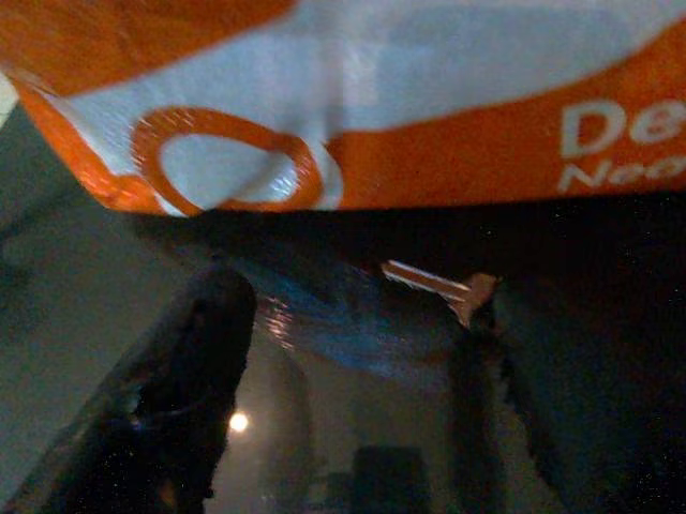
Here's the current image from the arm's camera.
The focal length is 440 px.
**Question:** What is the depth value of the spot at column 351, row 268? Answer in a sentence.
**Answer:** The range from the camera to the spot at column 351, row 268 is 14.5 cm.

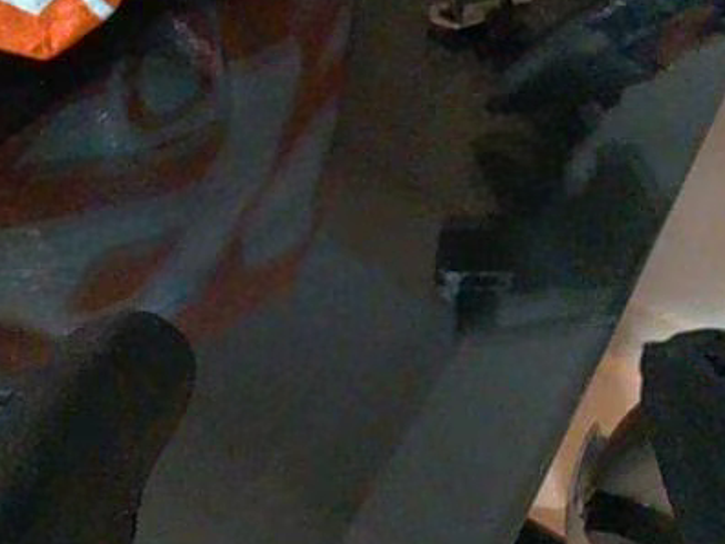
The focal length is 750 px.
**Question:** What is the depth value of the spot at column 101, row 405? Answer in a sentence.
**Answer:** The range from the camera to the spot at column 101, row 405 is 7.6 cm.

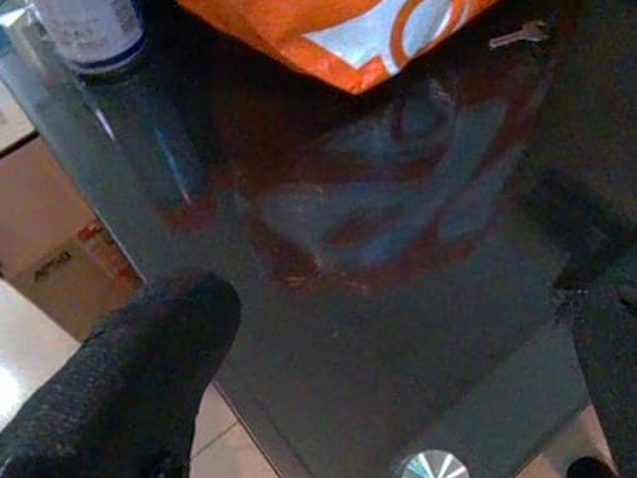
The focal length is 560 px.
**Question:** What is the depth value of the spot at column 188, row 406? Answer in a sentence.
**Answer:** The range from the camera to the spot at column 188, row 406 is 8.1 cm.

